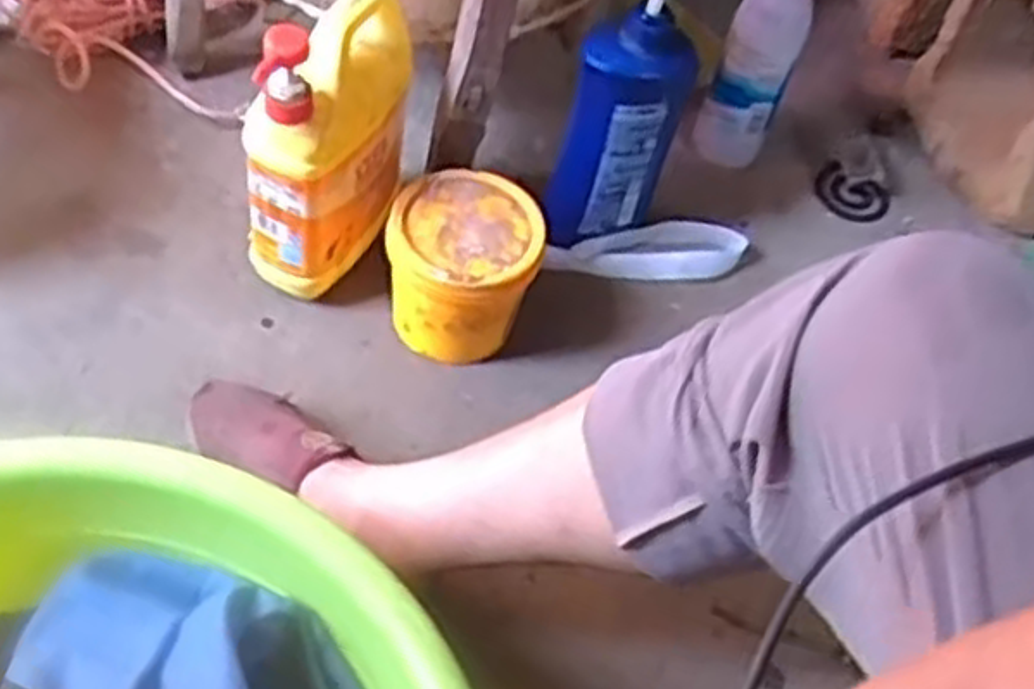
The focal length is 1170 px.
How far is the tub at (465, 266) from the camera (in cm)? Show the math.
Edge pixels: (464, 167), (464, 364)
True size ~ 14.8 cm
Size in the image = 364 - 167 = 197 px
Distance from the camera = focal length * true size / size in the image = 1170 * 14.8 / 197 = 87.9 cm
